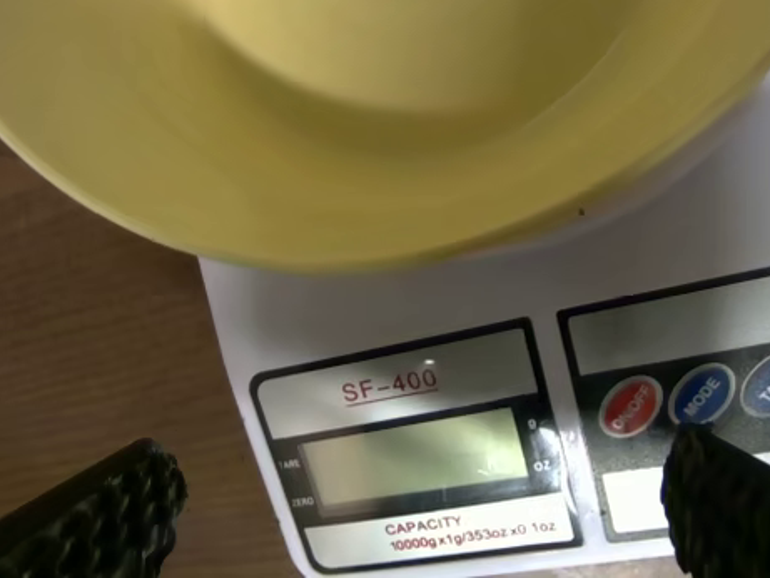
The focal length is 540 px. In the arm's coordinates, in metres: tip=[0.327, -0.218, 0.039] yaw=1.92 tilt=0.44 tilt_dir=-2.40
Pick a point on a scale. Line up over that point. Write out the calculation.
Scale: pixel (418, 311)
Going straight down, the gripper lands at: (439, 422)
Gap right in the picture ≈ -0.004 m
Gap up in the picture ≈ 0.026 m
Picture right, in the arm's axes = (cos(yaw), sin(yaw)) = (cos(1.92), sin(1.92)) = (-0.342, 0.940)
Picture up, in the arm's axes = (-sin(yaw), cos(yaw)) = (-0.940, -0.342)
Move = gap right × picture right + gap up × picture up = -0.004 × (-0.342, 0.940) + 0.026 × (-0.940, -0.342) = (-0.023, -0.013) m
Goal = tip + move = (0.327, -0.218) + (-0.023, -0.013) = (0.304, -0.231) m
Length of the move = √((-0.023)² + (-0.013)²) = 0.026 m
Lined up before moving (within 0.02 m)? 0.026 ≥ 0.02, so no
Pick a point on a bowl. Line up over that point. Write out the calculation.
Bowl: pixel (383, 127)
Going straight down, the gripper lands at: (439, 422)
Gap right in the picture ≈ -0.007 m
Gap up in the picture ≈ 0.061 m
Picture right, in the arm's axes = (cos(yaw), sin(yaw)) = (cos(1.92), sin(1.92)) = (-0.342, 0.940)
Picture up, in the arm's axes = (-sin(yaw), cos(yaw)) = (-0.940, -0.342)
Move = gap right × picture right + gap up × picture up = -0.007 × (-0.342, 0.940) + 0.061 × (-0.940, -0.342) = (-0.055, -0.027) m
Goal = tip + move = (0.327, -0.218) + (-0.055, -0.027) = (0.272, -0.245) m
Length of the move = √((-0.055)² + (-0.027)²) = 0.061 m
Lined up before moving (within 0.02 m)? 0.061 ≥ 0.02, so no
